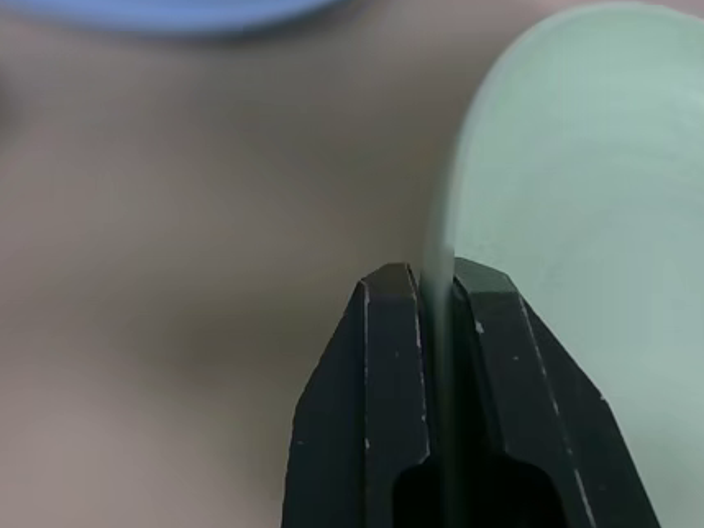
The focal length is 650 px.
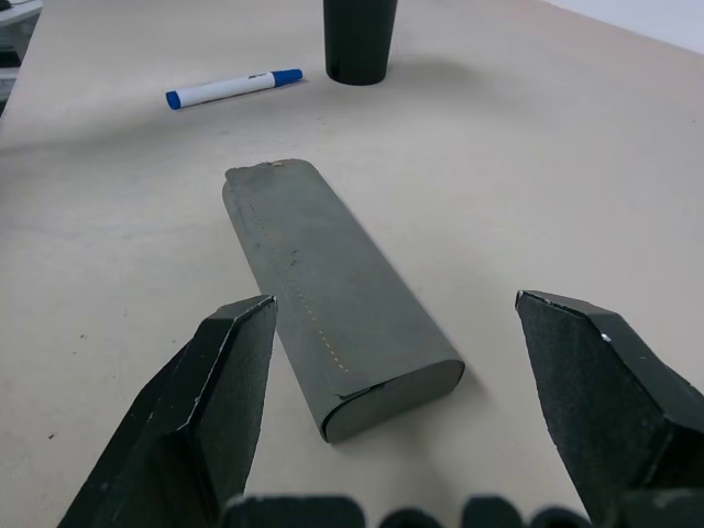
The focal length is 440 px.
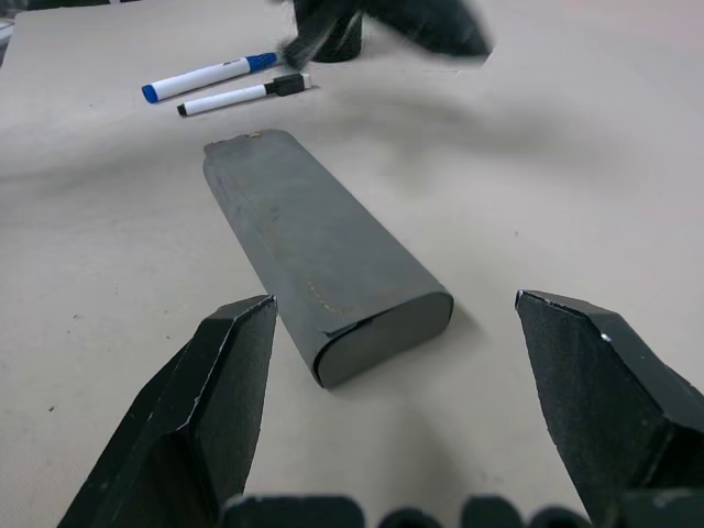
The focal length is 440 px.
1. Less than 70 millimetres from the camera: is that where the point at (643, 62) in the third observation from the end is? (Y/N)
N
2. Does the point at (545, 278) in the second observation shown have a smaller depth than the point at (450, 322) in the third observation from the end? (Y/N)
N
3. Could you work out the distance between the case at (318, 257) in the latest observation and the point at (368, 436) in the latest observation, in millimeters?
65 millimetres
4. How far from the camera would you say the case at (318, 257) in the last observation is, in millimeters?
163 millimetres
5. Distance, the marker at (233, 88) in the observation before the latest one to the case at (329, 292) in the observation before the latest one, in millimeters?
246 millimetres
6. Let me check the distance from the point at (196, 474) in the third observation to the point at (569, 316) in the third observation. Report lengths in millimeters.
68 millimetres
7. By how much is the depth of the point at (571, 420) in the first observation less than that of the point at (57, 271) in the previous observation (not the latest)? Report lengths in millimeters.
137 millimetres
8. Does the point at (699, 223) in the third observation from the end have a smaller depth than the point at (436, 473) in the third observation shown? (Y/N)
N
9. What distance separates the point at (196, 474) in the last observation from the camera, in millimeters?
63 millimetres
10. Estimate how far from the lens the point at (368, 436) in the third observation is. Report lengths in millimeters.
141 millimetres
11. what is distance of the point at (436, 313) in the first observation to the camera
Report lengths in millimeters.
88 millimetres
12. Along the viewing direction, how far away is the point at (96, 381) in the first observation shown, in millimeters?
138 millimetres
